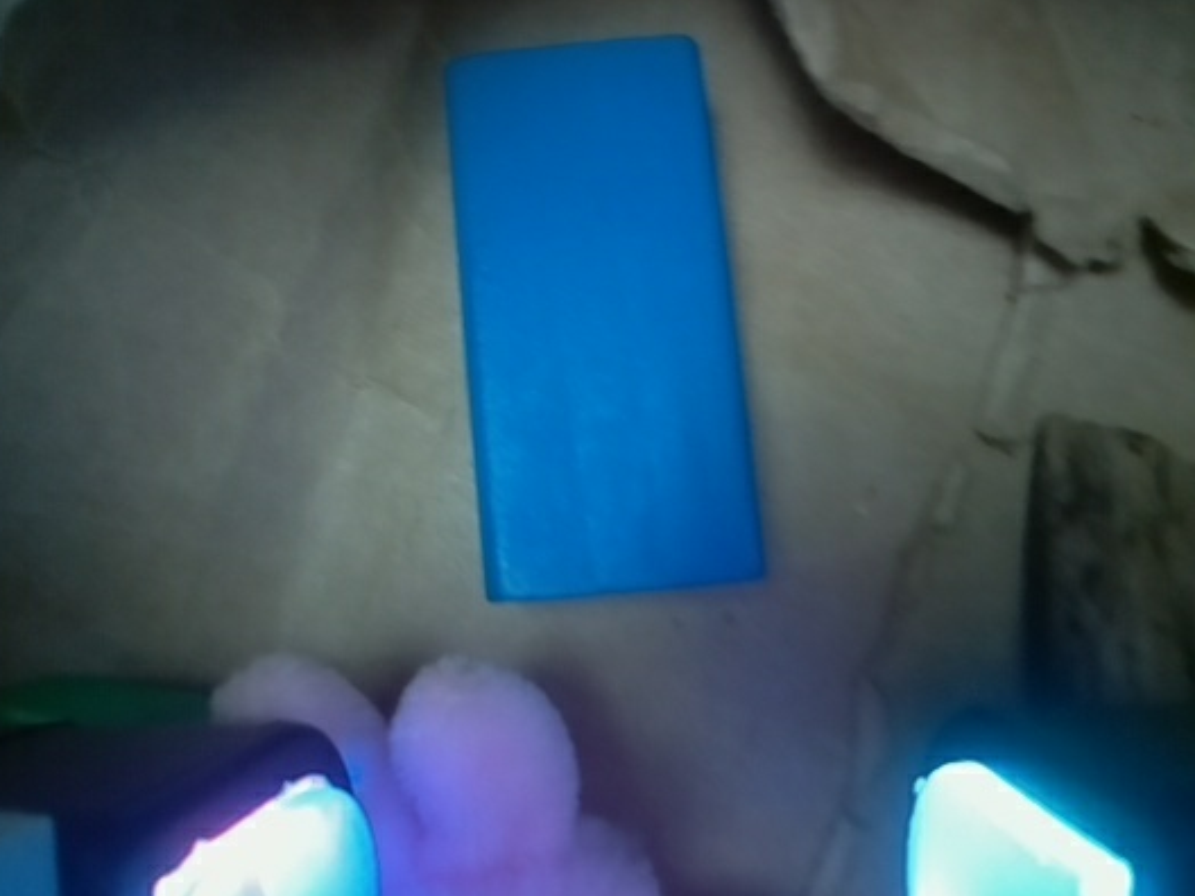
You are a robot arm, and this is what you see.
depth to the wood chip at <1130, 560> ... 7.7 cm
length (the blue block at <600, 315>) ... 6.1 cm
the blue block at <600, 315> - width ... 2.9 cm
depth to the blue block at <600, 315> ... 7.9 cm
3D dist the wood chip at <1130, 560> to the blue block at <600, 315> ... 6.2 cm
